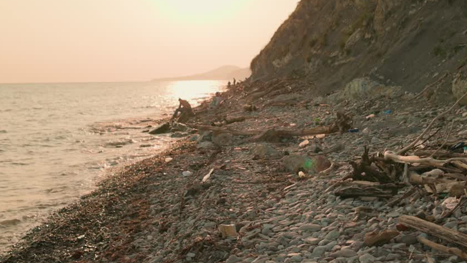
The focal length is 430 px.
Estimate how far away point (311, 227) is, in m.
6.51
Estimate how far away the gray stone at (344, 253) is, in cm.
539.5
